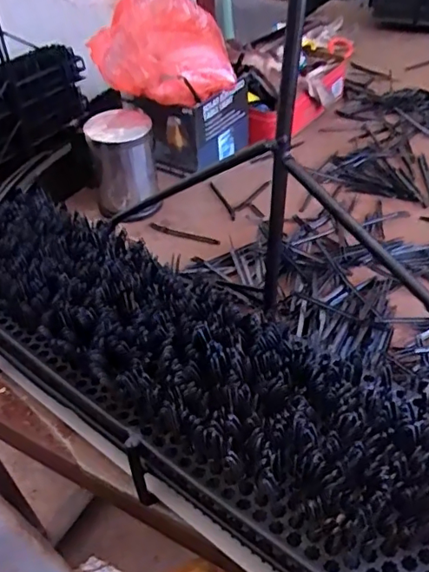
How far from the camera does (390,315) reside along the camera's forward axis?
541 mm

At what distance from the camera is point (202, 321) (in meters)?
0.379

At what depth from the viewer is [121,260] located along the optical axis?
438mm

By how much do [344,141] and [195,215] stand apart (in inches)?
11.16

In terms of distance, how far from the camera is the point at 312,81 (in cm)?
85.3

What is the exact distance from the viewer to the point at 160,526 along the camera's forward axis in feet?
1.357

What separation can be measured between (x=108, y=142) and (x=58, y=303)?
29.5cm

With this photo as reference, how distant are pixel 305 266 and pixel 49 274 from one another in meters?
0.288

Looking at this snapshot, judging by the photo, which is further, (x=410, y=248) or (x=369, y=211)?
(x=369, y=211)

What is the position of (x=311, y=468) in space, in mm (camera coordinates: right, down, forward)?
(53, 100, 285)

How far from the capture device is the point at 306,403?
315mm

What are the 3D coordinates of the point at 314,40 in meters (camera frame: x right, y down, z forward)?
(0.198, -0.483, 1.094)

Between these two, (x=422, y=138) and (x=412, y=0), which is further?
(x=412, y=0)

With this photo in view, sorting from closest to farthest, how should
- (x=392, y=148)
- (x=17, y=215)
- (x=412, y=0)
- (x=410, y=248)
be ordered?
1. (x=17, y=215)
2. (x=410, y=248)
3. (x=392, y=148)
4. (x=412, y=0)

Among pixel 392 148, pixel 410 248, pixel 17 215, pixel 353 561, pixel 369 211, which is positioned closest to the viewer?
pixel 353 561

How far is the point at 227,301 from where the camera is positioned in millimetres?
395

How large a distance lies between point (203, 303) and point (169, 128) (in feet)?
1.337

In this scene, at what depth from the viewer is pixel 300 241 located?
0.633m

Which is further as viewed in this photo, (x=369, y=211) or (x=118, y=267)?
(x=369, y=211)

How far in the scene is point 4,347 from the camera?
46.3 centimetres

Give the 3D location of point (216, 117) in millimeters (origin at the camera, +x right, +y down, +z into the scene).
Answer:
(3, -225, 739)

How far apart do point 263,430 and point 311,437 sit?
0.089ft

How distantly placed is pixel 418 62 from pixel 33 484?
1.064m
